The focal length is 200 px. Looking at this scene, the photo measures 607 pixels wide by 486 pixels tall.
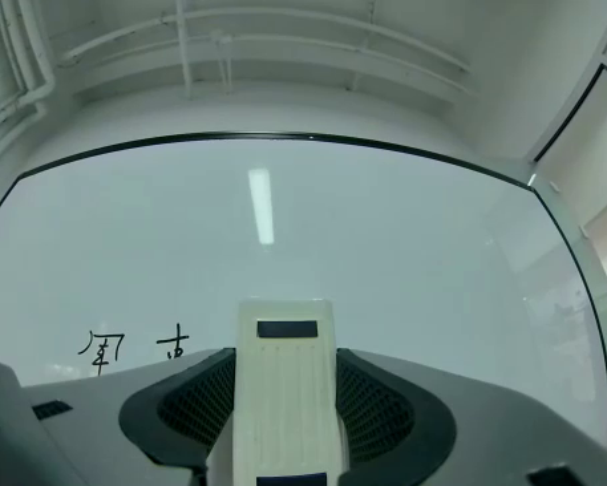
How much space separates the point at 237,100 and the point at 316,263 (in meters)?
1.490

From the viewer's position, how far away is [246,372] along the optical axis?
0.304 ft

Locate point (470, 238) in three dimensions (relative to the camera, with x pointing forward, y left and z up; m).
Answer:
(0.190, -0.188, 0.007)

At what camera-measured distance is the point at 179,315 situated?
118 millimetres

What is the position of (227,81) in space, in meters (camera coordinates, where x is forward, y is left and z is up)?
(1.149, 0.520, 1.152)

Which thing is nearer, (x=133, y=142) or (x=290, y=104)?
(x=133, y=142)

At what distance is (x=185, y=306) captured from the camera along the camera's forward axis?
12.2 cm

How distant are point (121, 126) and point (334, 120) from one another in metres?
1.367

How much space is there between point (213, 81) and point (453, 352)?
2.123 m

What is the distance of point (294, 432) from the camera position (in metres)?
0.079

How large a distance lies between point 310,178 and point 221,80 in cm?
194.4

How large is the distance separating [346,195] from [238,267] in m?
0.124

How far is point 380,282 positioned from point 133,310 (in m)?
0.187

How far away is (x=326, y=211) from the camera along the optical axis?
0.182 meters

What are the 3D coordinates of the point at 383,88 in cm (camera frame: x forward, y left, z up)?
(157.6, -76.4, 146.4)

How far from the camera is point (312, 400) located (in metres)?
0.089

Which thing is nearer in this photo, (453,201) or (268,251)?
(268,251)

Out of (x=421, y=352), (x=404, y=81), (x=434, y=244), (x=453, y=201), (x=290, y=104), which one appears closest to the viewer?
(x=421, y=352)

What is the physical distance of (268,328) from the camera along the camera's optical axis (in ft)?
0.340

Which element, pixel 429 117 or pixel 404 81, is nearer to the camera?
pixel 404 81

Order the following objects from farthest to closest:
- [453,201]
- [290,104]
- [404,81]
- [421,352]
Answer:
1. [404,81]
2. [290,104]
3. [453,201]
4. [421,352]

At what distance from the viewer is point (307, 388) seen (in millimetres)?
91

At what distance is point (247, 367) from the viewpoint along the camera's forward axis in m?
0.094
